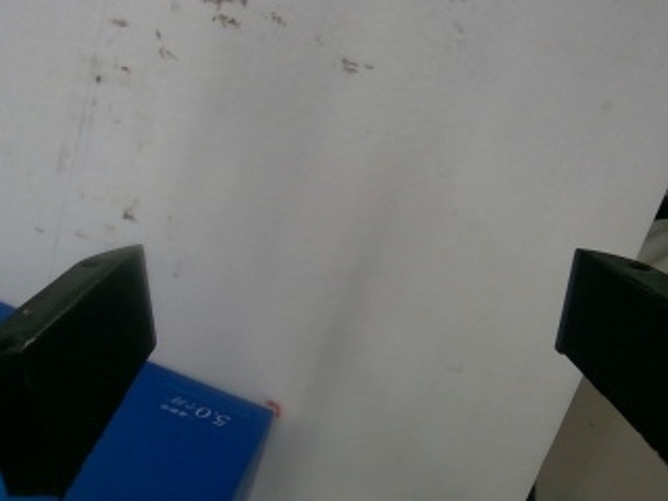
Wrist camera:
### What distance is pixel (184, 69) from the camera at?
About 23.5 cm.

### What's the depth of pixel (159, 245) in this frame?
Pixel (159, 245) sits about 24.9 cm away.

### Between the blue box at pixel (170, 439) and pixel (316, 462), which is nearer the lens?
The blue box at pixel (170, 439) is closest.

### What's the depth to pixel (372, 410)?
That's 25.0 cm.

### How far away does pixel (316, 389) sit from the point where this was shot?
The camera is 25.1 cm from pixel (316, 389).

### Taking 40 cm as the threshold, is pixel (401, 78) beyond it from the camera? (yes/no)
no

